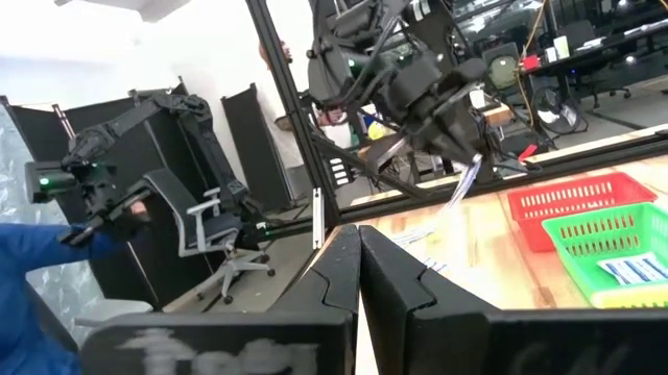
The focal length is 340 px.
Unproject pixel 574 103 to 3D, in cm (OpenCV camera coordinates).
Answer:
(251.9, -85.6, 351.3)

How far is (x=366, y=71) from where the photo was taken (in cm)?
40.7

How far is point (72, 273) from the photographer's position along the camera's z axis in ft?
6.84

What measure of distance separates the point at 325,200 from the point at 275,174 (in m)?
2.95

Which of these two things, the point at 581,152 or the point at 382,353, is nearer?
the point at 382,353

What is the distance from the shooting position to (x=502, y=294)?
16.24 inches

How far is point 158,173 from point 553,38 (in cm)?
424.7

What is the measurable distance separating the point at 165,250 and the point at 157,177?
0.65 metres

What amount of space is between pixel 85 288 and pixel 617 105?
5.28 metres

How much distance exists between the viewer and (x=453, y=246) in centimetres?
56.2

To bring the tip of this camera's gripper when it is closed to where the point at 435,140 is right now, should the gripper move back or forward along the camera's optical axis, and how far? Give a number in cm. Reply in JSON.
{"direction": "forward", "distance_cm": 29.9}

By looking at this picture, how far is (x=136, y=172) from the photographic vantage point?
2.84 meters

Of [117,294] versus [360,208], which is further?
[117,294]

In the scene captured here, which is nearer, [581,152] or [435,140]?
[435,140]

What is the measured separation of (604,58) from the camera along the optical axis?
140.48 inches

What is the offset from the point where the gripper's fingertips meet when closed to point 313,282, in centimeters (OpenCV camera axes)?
(-1.4, 0.1, -4.1)

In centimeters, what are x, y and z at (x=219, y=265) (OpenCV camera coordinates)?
(-113.1, 79.4, 339.6)

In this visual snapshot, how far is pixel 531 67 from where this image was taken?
11.675 feet

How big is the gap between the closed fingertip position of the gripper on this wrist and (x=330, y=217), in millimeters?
752

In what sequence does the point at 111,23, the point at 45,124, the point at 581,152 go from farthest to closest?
the point at 111,23 → the point at 45,124 → the point at 581,152

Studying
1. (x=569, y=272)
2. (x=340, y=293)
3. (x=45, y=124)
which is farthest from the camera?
(x=45, y=124)

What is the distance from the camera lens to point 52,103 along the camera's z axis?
2556 mm

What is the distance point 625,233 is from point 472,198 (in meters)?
0.34

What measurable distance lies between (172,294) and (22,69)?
2.11 meters

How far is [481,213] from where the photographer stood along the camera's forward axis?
2.120ft

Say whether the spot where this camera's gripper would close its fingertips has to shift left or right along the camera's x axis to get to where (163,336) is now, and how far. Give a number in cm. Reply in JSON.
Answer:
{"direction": "left", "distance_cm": 2.8}

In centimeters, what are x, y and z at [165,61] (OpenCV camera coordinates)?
(-178.6, -132.1, 360.5)
